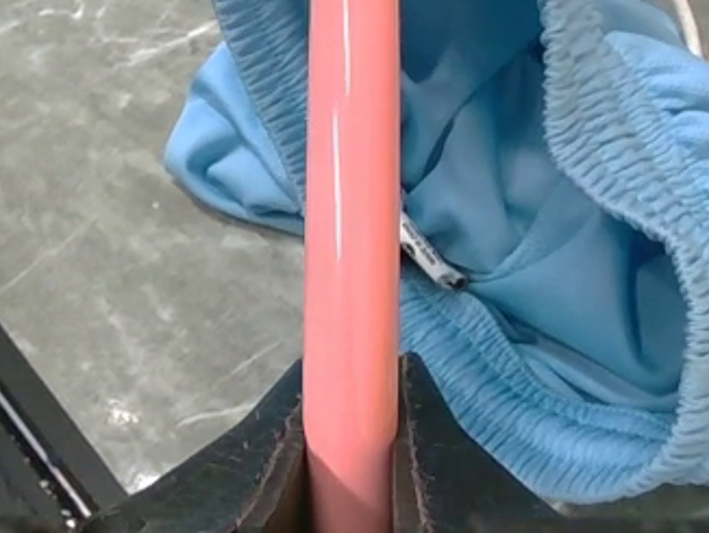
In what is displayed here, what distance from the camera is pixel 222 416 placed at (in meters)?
0.324

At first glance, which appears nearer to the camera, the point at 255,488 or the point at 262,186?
the point at 255,488

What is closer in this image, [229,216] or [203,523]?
[203,523]

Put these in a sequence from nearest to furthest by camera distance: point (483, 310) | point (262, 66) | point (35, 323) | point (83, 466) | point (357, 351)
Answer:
point (357, 351), point (262, 66), point (483, 310), point (83, 466), point (35, 323)

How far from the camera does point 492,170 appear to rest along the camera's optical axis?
284mm

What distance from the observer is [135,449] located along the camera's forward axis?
32.6 centimetres

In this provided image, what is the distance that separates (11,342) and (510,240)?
0.211 m

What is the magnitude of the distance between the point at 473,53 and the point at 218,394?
6.18 inches

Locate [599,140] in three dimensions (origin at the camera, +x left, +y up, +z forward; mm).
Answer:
(-57, 30, 198)

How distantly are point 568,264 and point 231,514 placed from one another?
20.8 centimetres

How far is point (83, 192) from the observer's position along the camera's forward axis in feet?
1.251

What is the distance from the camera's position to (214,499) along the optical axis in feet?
0.274

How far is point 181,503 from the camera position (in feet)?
0.271

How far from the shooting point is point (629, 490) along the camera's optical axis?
230 millimetres

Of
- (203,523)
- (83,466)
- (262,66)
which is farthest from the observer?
(83,466)

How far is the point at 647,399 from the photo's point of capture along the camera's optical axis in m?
0.255

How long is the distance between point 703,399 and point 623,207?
0.165ft

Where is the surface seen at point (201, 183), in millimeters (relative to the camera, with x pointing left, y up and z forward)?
(62, 34, 353)

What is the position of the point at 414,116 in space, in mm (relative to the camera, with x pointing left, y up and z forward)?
(-20, 50, 284)

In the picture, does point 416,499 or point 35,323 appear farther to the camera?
point 35,323

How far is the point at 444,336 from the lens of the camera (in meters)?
0.280

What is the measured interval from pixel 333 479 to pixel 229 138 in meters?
0.263
